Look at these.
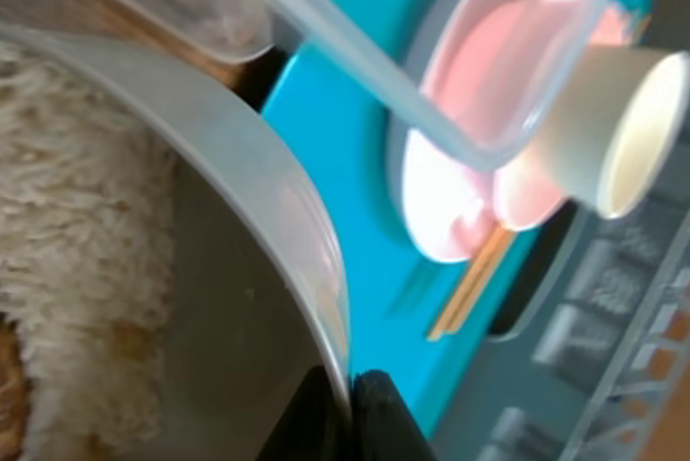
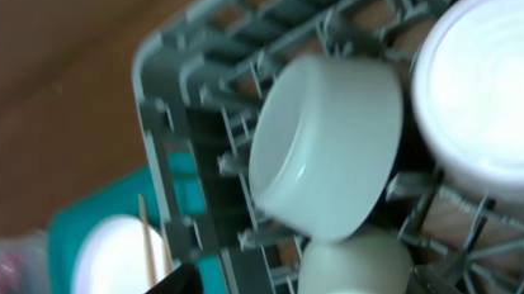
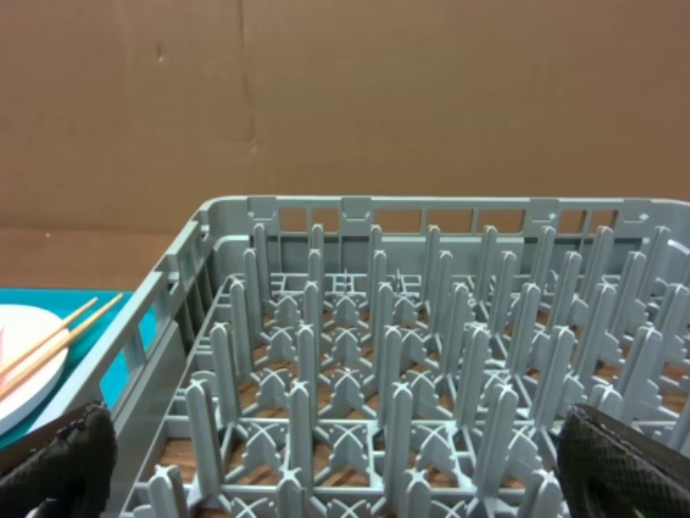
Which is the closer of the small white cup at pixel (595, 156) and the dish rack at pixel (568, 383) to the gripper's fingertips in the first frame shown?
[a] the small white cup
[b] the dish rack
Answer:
a
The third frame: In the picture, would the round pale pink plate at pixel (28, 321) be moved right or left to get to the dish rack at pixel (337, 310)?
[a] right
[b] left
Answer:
a
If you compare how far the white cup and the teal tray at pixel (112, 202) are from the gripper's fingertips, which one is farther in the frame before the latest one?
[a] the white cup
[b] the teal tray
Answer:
b
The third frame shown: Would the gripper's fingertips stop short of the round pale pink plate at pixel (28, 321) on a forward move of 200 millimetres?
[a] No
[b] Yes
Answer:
b
